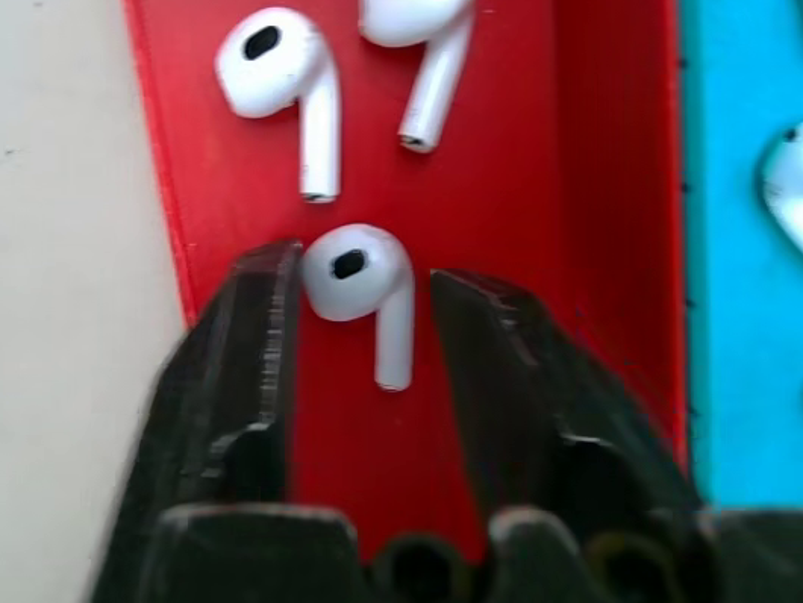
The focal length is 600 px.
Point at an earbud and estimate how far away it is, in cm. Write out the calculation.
Position in the image: (274, 61)
Edges: (249, 17), (337, 193)
Size in the image = √((337 - 249)² + (193 - 17)²) = 197 px
Physical size ≈ 3.4 cm
Depth = focal length · physical size / size in the image = 600 · 3.4 / 197 = 10.4 cm
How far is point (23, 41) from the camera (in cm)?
11.1
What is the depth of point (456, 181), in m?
0.115
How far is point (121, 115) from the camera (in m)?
0.112
